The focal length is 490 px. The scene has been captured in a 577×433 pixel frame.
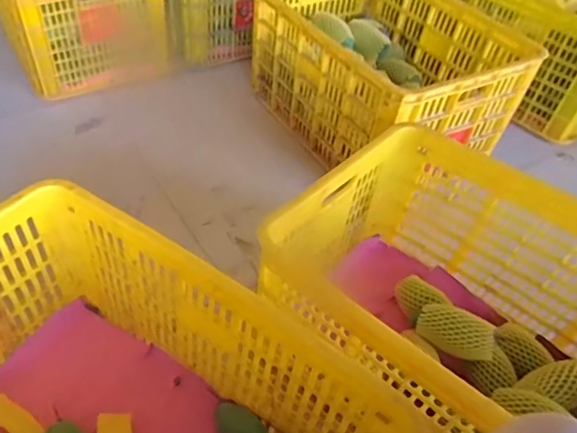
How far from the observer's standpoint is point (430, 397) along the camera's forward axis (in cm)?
60.1

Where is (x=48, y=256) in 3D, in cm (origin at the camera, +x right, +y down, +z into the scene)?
(-38.7, 6.4, 76.0)

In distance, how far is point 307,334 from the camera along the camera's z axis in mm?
547

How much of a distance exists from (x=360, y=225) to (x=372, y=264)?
4.00 inches

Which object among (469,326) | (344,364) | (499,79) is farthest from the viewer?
(499,79)

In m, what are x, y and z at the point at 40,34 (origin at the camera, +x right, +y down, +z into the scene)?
(-0.670, -0.488, 1.311)

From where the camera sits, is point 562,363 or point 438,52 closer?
point 562,363

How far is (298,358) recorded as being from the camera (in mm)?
581

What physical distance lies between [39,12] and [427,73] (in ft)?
3.606

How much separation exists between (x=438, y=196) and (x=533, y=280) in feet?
0.729

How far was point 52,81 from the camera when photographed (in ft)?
4.599

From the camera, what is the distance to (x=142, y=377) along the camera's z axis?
2.631 ft

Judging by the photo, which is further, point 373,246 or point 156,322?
point 373,246

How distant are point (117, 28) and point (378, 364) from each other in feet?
4.092

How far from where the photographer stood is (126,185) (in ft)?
4.053

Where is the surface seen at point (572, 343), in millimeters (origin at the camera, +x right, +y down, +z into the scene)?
(516, 235, 943)

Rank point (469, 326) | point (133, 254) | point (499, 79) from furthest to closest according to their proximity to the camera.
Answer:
1. point (499, 79)
2. point (469, 326)
3. point (133, 254)

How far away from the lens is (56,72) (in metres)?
1.395

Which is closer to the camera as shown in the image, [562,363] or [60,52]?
[562,363]

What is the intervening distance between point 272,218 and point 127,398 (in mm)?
398

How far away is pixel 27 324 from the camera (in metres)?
0.786

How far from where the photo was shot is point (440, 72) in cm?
150.8

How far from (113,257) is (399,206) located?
57.0 centimetres
